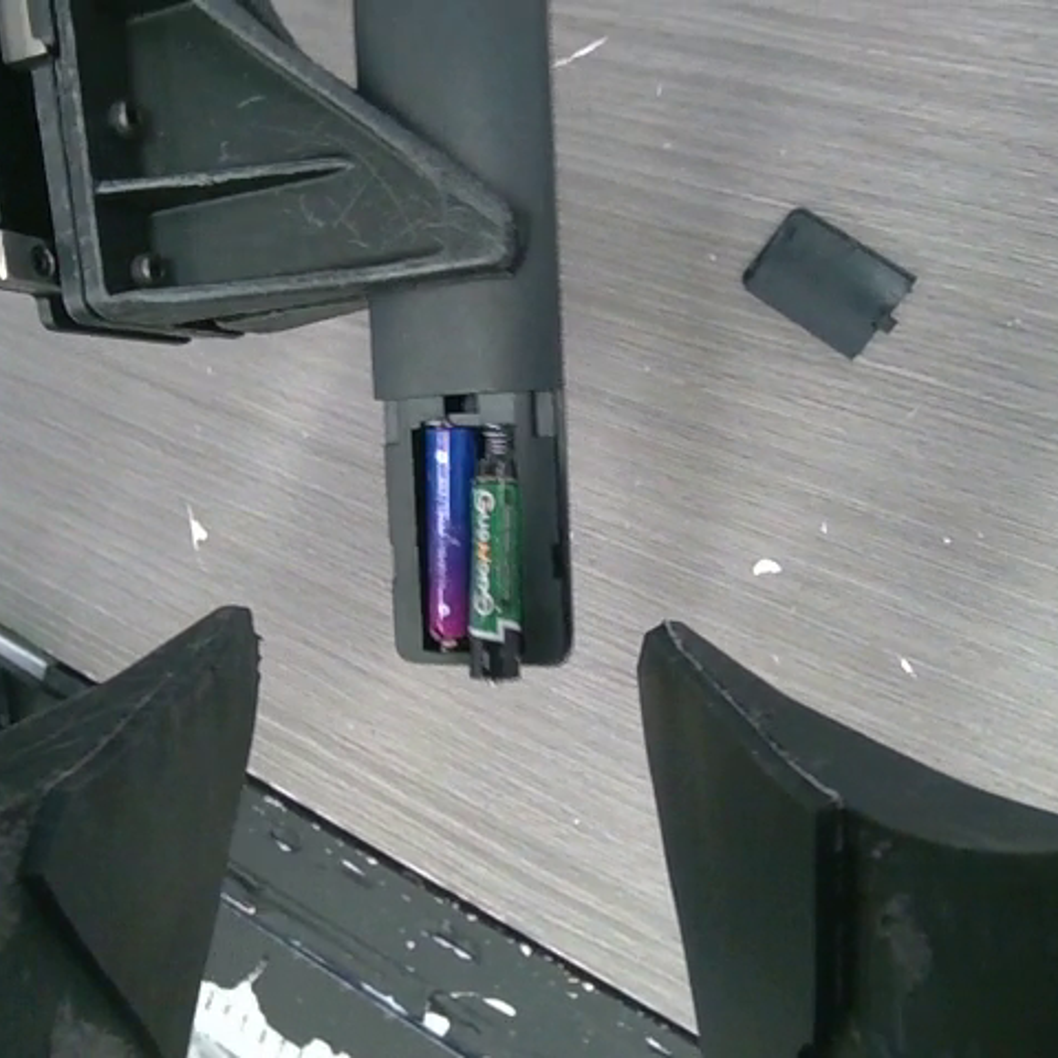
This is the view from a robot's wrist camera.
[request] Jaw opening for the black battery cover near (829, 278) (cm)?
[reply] 4.0 cm
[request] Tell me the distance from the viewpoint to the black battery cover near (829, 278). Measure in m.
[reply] 0.380 m
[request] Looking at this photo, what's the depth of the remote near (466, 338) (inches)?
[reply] 7.3 in
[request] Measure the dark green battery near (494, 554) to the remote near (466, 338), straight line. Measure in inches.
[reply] 1.7 in
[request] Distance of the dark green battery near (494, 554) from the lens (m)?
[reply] 0.185 m
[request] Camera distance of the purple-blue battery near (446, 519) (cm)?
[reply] 19.0 cm
